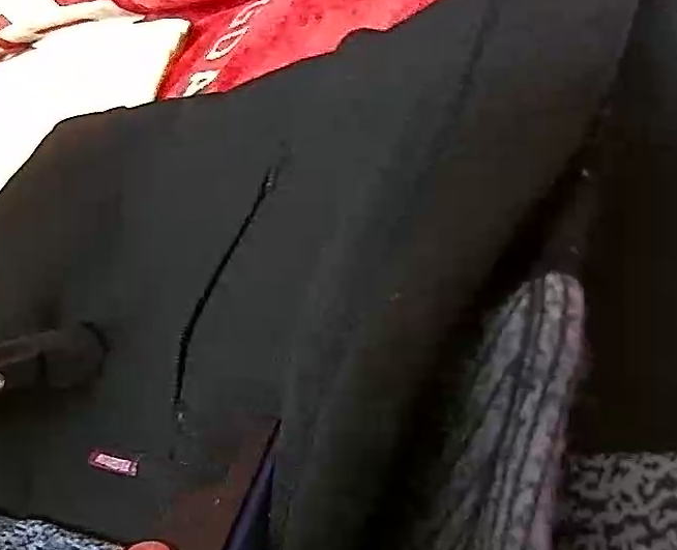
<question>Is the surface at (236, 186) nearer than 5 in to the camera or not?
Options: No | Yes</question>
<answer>No</answer>
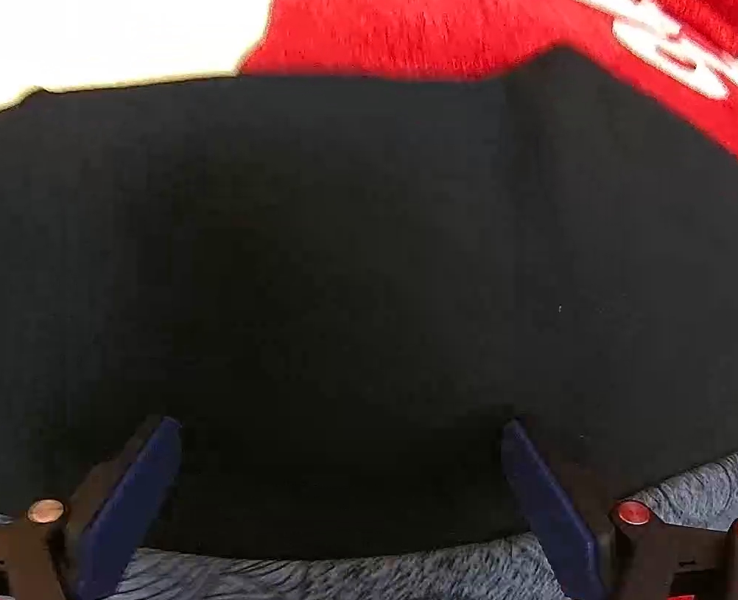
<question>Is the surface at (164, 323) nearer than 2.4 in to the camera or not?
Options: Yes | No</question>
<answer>No</answer>
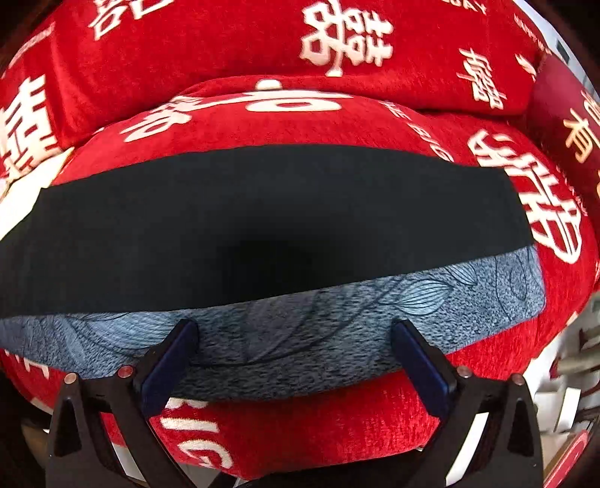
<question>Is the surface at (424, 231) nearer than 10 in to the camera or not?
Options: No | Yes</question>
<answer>Yes</answer>
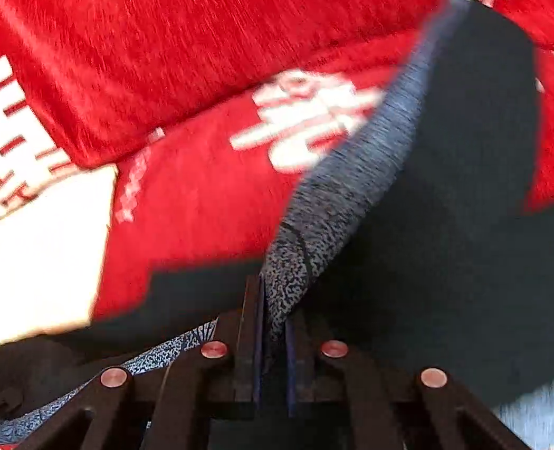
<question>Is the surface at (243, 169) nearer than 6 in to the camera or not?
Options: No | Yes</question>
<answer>No</answer>
